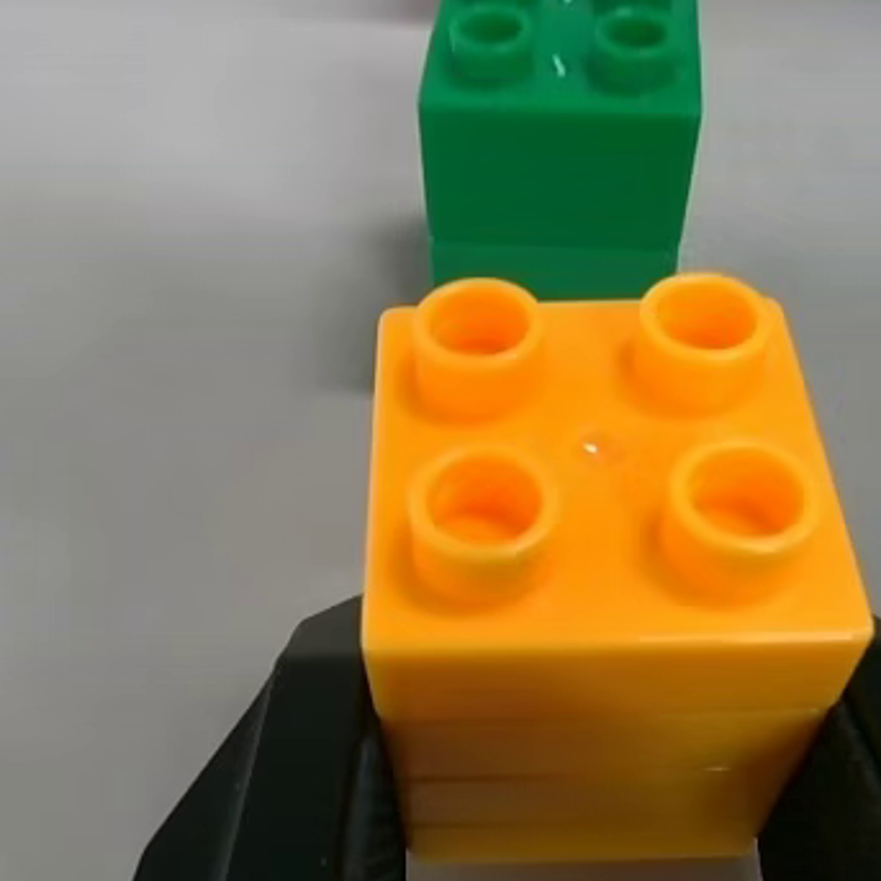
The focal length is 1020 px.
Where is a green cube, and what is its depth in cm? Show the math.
Position in the image: (563, 75)
Edges: (419, 100), (699, 100)
Size in the image = 699 - 419 = 280 px
True size ≈ 3.0 cm
Depth = focal length × true size / size in the image = 1020 × 3.0 / 280 = 10.9 cm
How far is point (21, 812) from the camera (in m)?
0.10
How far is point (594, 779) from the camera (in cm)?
8.1
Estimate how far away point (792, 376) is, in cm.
7.9
